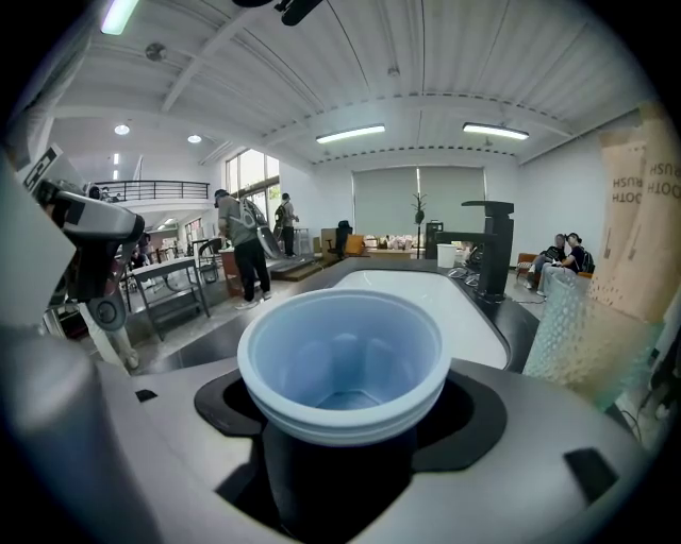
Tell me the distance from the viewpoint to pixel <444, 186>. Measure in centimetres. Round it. 336 centimetres
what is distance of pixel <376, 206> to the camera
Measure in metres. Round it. 4.12 metres
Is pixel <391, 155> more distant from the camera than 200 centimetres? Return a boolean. True
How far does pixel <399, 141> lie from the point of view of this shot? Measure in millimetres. 2902 millimetres
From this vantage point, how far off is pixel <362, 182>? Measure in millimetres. 4023 millimetres
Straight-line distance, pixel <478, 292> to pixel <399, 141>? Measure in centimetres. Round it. 417 centimetres
